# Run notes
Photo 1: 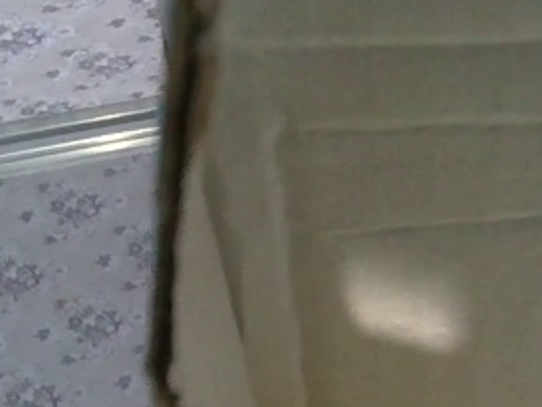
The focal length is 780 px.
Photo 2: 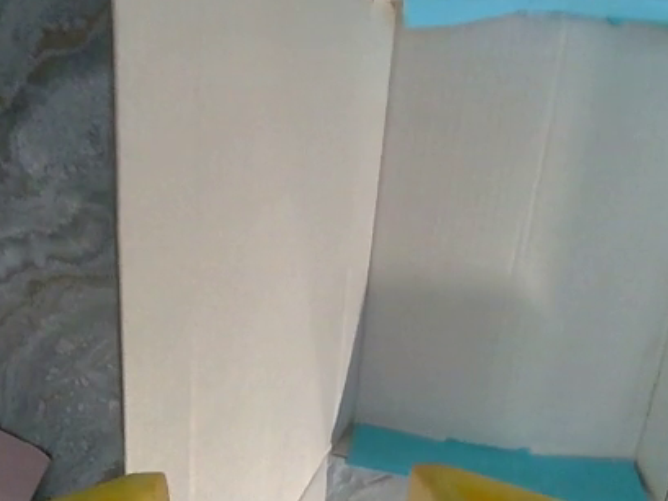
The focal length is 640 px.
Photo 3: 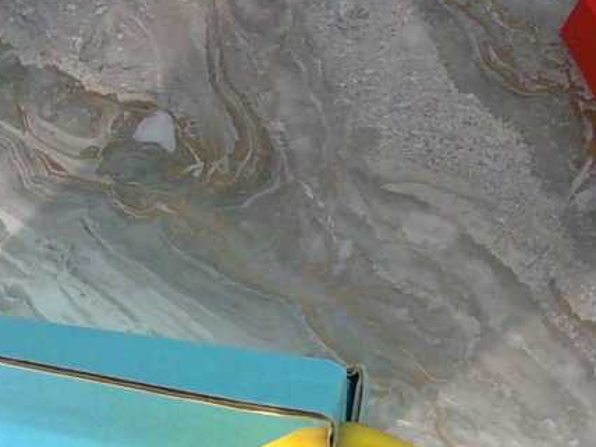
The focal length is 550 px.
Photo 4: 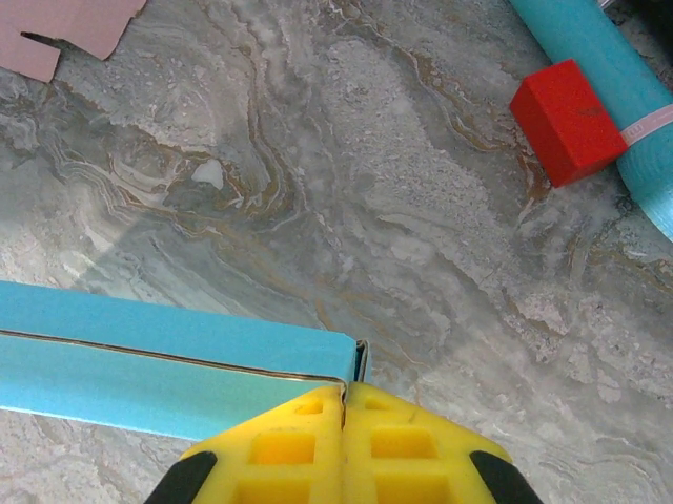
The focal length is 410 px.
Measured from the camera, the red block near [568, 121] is 0.216 meters away.
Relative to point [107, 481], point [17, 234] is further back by 0.037 meters.
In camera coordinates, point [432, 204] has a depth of 0.242 meters.
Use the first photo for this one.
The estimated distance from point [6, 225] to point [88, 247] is 0.080 meters.
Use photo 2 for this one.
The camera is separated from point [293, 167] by 0.179 meters.
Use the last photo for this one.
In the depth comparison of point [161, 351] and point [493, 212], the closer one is point [161, 351].
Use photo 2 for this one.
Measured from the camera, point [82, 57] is 0.275 meters away.
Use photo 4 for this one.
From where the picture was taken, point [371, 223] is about 0.243 meters away.
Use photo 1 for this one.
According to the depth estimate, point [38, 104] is 0.721 meters from the camera.
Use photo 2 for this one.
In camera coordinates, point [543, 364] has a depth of 0.291 meters.
